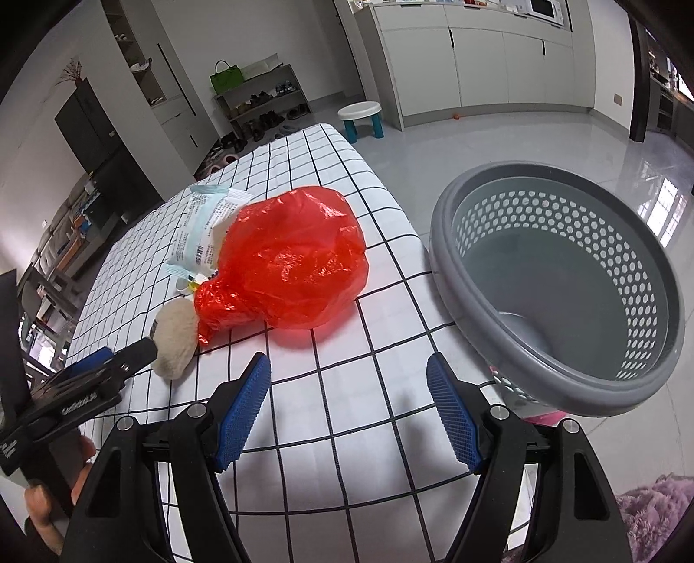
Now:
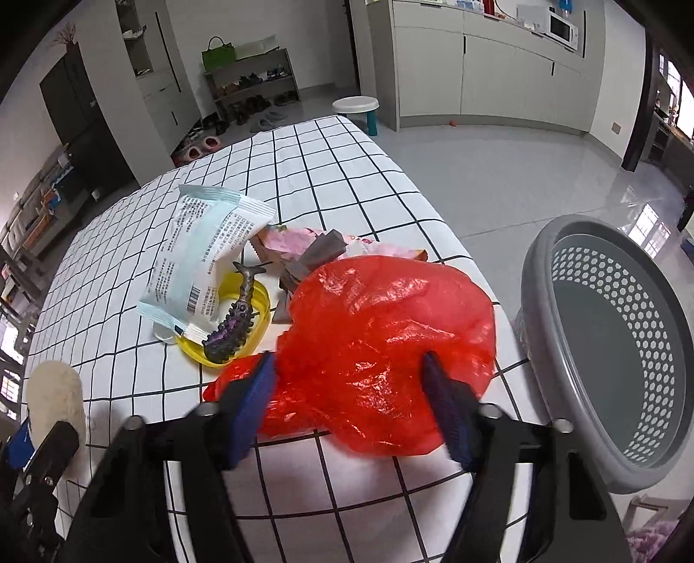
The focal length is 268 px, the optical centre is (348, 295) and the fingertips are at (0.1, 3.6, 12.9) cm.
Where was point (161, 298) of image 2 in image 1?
[180, 257]
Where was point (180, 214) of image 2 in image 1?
[191, 203]
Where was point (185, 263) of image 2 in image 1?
[194, 232]
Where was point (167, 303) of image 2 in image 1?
[183, 260]
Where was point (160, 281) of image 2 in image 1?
[179, 245]
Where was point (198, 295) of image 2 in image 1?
[202, 251]
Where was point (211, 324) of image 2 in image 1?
[211, 270]
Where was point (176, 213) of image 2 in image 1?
[189, 203]
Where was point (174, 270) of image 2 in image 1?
[187, 237]
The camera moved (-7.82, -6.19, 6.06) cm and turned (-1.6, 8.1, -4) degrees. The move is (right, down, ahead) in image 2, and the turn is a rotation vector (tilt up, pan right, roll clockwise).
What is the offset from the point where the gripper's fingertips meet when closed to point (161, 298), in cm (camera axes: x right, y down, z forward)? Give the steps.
Match in image 1: (180, 257)
Lens distortion: too large to triangulate
Depth ≈ 15.1 cm
Right of the camera ≈ -12.8 cm
Down from the camera ≈ 0.2 cm
From the fingertips = (right, down, depth) - fingertips = (-12.8, 0.2, 15.1) - (0.1, 3.6, 12.9) = (-12.9, -3.4, 2.2) cm
Is that point where the fingertips would close? no
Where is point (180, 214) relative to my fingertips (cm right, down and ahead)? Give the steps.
Match in image 1: (191, 203)
Lens distortion: too large to triangulate
Depth ≈ 14.8 cm
Right of the camera ≈ -11.3 cm
Down from the camera ≈ -5.5 cm
From the fingertips = (right, down, depth) - fingertips = (-11.3, -5.5, 14.8) - (0.1, 3.6, 12.9) = (-11.4, -9.1, 1.9) cm
Is that point where the fingertips would close? no
